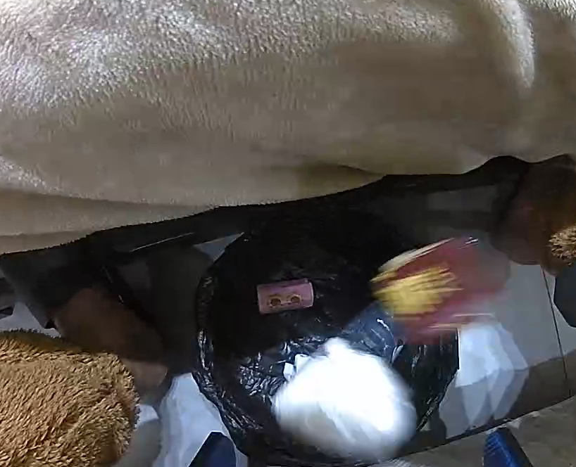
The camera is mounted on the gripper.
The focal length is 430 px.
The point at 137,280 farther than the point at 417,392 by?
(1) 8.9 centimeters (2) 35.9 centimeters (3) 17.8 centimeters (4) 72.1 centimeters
(1) 8.9 centimeters
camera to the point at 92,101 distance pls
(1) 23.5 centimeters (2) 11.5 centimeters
(2) 11.5 centimeters
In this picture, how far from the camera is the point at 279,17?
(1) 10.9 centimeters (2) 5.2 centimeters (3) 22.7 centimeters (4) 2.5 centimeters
(1) 10.9 centimeters
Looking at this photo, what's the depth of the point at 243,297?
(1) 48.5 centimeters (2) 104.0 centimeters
(1) 48.5 centimeters
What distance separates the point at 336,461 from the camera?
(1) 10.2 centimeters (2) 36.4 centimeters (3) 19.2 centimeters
(2) 36.4 centimeters
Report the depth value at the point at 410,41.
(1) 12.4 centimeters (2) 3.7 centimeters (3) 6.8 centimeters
(1) 12.4 centimeters
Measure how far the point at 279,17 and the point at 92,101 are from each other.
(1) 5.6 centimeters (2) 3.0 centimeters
(1) 5.6 centimeters
